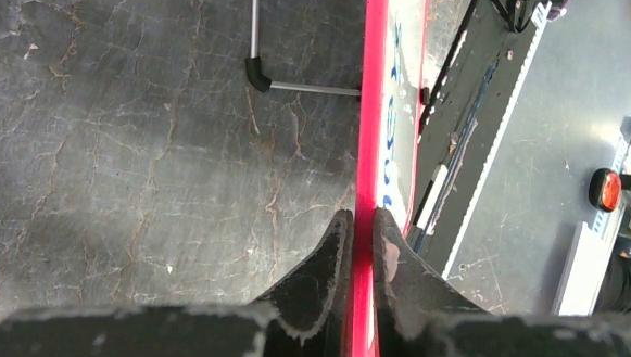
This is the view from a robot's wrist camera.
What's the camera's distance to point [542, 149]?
Estimated at 59.2 cm.
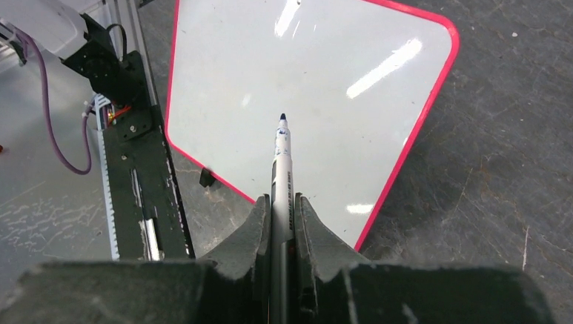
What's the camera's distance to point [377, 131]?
Estimated at 31.4 cm.
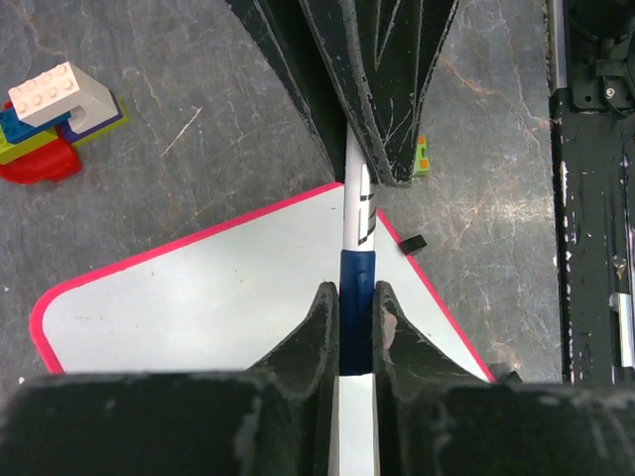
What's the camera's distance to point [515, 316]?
Estimated at 39.9 cm.
